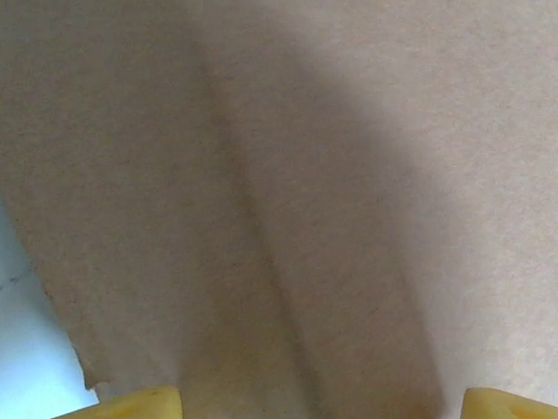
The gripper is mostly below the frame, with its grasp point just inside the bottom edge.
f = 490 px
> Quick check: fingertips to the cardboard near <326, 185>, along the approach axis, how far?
Looks like 3 cm.
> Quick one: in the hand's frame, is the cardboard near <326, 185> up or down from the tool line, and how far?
The gripper should go 3 cm up.
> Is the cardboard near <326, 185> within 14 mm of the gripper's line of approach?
no
